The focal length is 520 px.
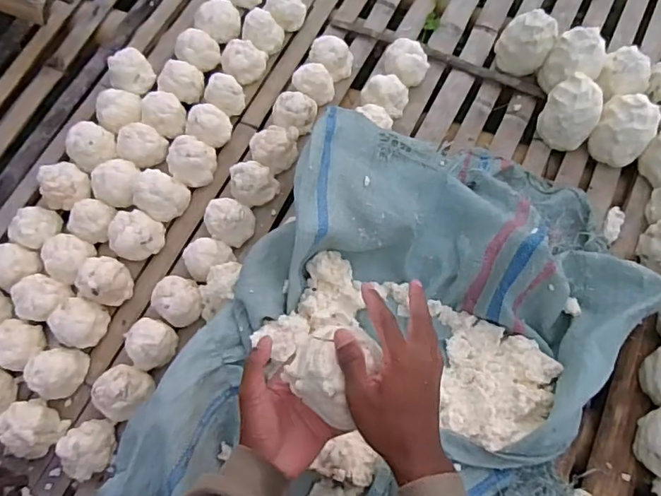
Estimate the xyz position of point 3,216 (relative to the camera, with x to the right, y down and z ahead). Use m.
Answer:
(-0.520, -0.050, 0.820)

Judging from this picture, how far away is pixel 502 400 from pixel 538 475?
0.107 metres

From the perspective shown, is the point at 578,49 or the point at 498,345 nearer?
the point at 498,345

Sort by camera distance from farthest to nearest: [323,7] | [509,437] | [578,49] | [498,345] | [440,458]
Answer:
[323,7]
[578,49]
[498,345]
[509,437]
[440,458]

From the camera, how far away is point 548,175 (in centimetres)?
87.9

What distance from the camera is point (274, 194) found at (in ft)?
2.656

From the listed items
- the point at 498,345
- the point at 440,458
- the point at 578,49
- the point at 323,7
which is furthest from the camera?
the point at 323,7

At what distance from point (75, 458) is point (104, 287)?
0.219 meters

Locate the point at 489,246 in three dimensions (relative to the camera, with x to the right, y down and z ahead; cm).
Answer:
(21.8, -0.1, 71.0)

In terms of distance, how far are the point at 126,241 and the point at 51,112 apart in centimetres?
31.3

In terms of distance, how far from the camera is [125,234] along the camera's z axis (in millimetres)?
747

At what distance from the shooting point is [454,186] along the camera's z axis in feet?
2.530

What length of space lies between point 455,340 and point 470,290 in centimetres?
7.6

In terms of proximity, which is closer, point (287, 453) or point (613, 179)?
point (287, 453)

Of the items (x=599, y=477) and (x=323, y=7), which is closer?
(x=599, y=477)

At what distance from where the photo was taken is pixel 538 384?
68.8 centimetres

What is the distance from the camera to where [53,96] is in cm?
89.5

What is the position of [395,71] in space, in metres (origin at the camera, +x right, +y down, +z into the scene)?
(0.112, -0.303, 0.888)

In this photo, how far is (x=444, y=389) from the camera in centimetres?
71.2

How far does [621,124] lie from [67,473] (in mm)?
930

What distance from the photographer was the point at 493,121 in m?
0.899

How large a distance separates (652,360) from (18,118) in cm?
105.1

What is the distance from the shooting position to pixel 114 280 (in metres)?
0.726
